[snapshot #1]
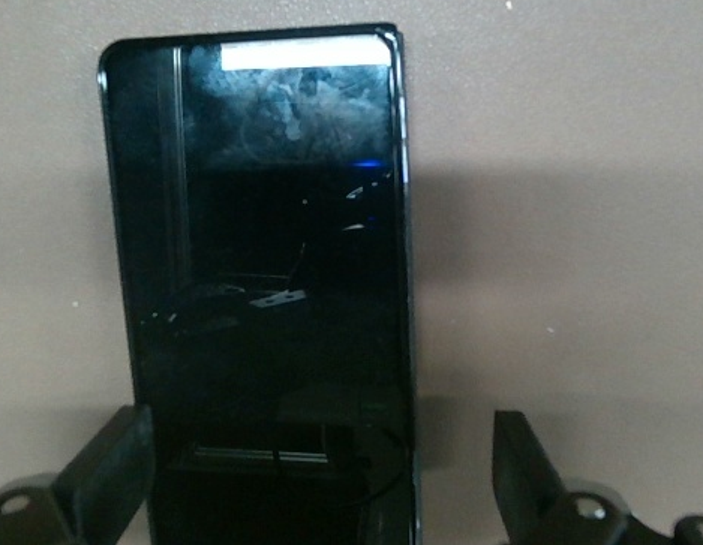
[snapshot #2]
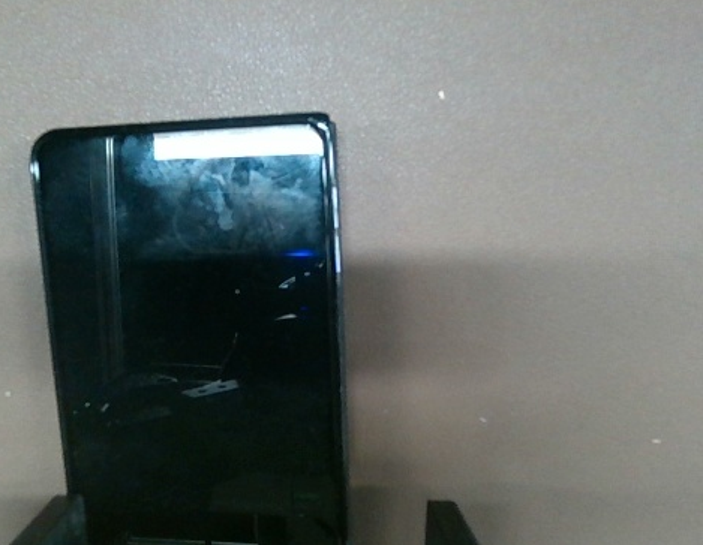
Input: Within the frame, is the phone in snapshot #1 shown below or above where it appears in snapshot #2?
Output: above
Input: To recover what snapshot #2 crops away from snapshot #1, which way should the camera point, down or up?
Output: down
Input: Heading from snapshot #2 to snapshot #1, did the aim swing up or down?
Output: down
